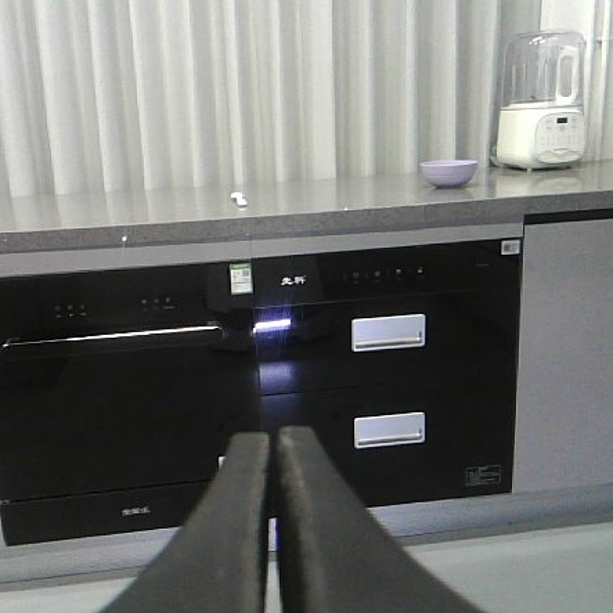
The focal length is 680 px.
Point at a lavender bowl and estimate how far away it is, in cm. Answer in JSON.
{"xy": [447, 172], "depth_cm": 157.7}
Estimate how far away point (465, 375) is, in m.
1.539
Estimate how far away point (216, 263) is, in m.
1.406
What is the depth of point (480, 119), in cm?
200.9
